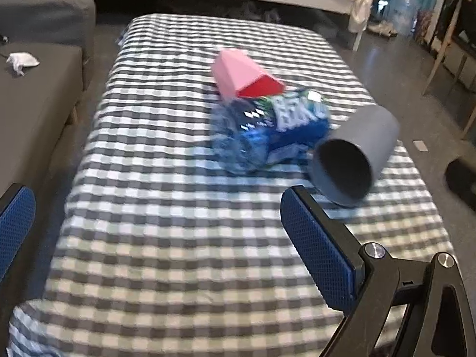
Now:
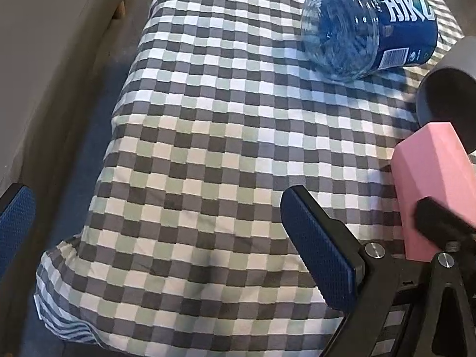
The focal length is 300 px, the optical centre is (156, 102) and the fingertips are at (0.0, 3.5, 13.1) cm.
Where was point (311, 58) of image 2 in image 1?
[217, 152]
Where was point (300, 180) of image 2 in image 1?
[205, 241]
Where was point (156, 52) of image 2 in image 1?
[96, 157]
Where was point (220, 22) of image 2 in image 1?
[144, 131]
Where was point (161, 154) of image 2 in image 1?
[100, 227]
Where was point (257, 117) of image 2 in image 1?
[170, 199]
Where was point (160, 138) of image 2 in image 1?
[99, 217]
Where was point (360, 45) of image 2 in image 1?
[249, 150]
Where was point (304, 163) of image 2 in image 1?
[208, 229]
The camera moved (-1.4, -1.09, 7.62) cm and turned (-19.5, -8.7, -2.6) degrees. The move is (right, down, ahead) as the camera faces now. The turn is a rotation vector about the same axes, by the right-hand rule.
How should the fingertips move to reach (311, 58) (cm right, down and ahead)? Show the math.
Match in image 1: (217, 152)
Lens distortion: too large to triangulate
Depth by eye ≈ 19.9 cm
Right of the camera ≈ 11.5 cm
Down from the camera ≈ -3.3 cm
From the fingertips = (right, down, depth) - fingertips = (11.5, -3.3, 19.9) - (0.0, 3.5, 13.1) = (11.5, -6.8, 6.8) cm
Is that point where the fingertips would close? no
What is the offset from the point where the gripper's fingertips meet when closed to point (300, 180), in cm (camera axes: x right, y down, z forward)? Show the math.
Match in image 1: (205, 241)
Lens distortion: too large to triangulate
Depth by eye ≈ 15.7 cm
Right of the camera ≈ 8.5 cm
Down from the camera ≈ 4.6 cm
From the fingertips = (right, down, depth) - fingertips = (8.5, 4.6, 15.7) - (0.0, 3.5, 13.1) = (8.5, 1.1, 2.6) cm
Is that point where the fingertips would close? no
